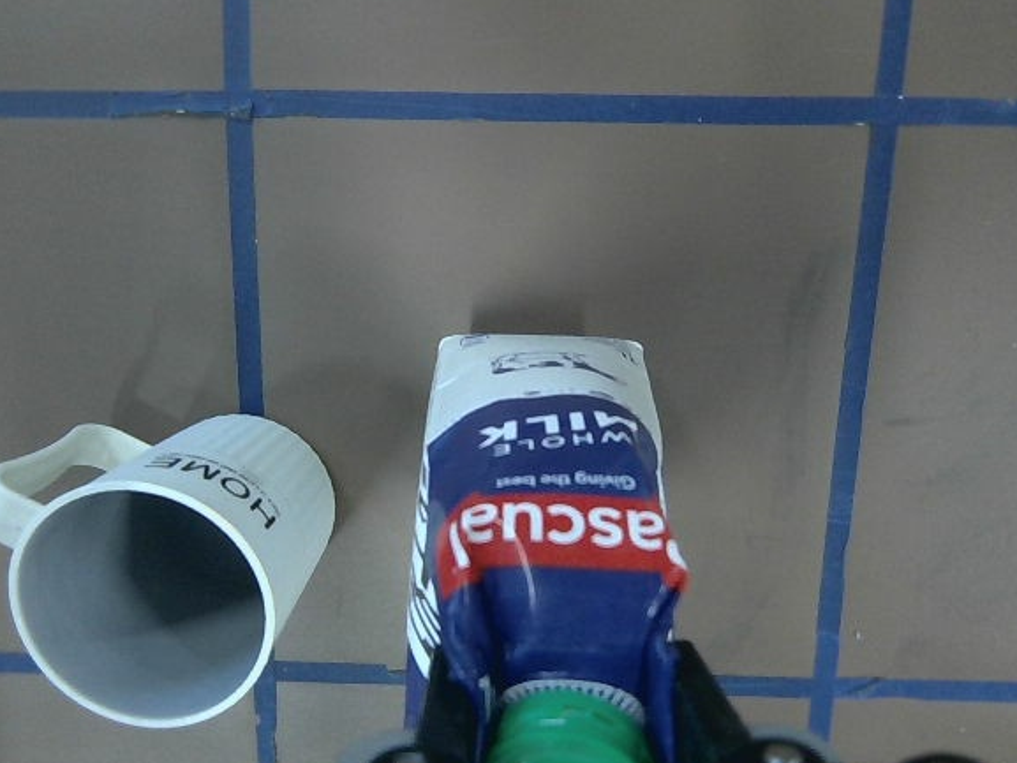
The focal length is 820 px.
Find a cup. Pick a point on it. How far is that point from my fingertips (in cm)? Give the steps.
Where the fingertips would meet: at (564, 689), depth ≈ 16.0 cm
Cup: at (157, 578), depth ≈ 32.1 cm
Ahead = object depth - fingertip depth = 32.1 - 16.0 = 16.1 cm
Right of the fingertips ≈ -14.7 cm
Down from the fingertips ≈ 1.4 cm
Distance = √(ahead² + right² + down²) = √(16.1² + (-14.7)² + 1.4²) = 21.8 cm
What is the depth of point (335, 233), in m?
0.318
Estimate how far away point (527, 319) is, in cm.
32.3
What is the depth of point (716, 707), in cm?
12.9
